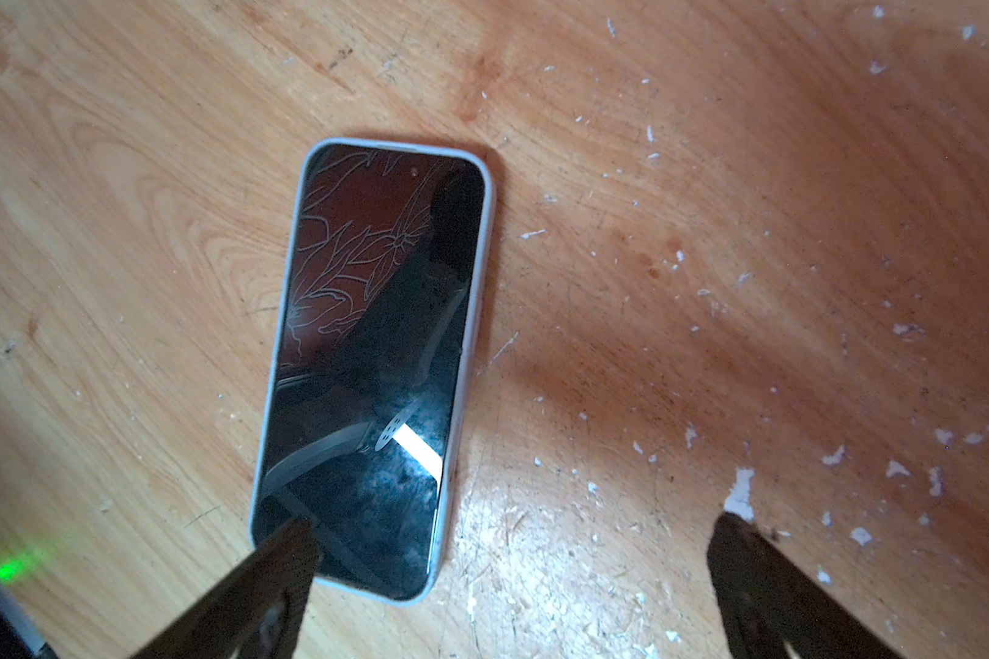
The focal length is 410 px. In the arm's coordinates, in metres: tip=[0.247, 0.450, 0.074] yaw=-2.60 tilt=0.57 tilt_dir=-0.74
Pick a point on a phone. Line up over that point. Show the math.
Phone: pixel (394, 204)
Where the gripper would land: (536, 462)
Offset right in the image ≈ -0.049 m
Offset up in the image ≈ 0.087 m
Image right, in the arm's axes = (cos(yaw), sin(yaw)) = (cos(-2.60), sin(-2.60)) = (-0.857, -0.516)
Image up, in the arm's axes = (-sin(yaw), cos(yaw)) = (0.516, -0.857)
Move = offset right * image right + offset up * image up = -0.049 * (-0.857, -0.516) + 0.087 * (0.516, -0.857) = (0.087, -0.049) m
Goal = tip + move = (0.247, 0.450) + (0.087, -0.049) = (0.334, 0.401) m
Distance to move = sqrt(0.087^2 + (-0.049)^2) = 0.100 m
Lined up before moving (within 0.02 m)? 0.100 >= 0.02, so no
